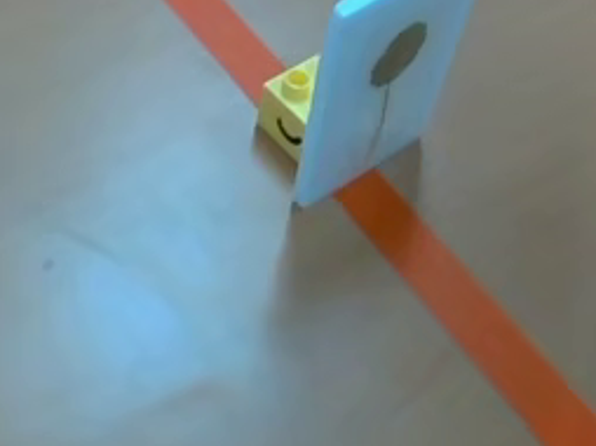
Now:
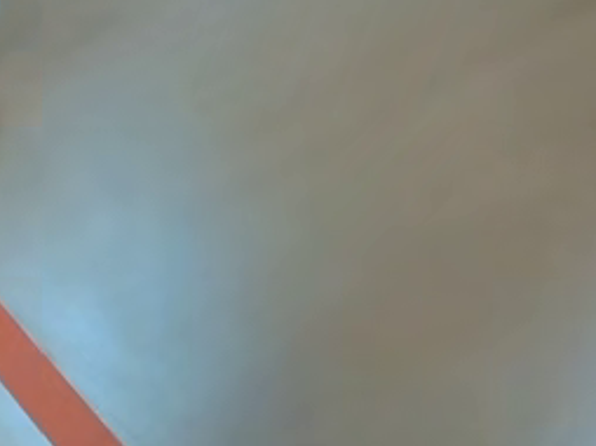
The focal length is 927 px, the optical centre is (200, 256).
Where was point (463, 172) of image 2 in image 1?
out of view
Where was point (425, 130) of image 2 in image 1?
out of view
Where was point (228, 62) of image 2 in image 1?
out of view
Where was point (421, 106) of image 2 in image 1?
out of view
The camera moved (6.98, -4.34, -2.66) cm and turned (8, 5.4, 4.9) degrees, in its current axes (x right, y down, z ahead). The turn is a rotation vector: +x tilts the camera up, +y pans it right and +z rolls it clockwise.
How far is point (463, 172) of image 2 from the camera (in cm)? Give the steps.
Same point in image 1: out of view, so can't triangulate
Estimated depth ≈ 42.3 cm
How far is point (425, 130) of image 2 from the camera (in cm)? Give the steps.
Same point in image 1: out of view, so can't triangulate
Estimated depth ≈ 43.8 cm
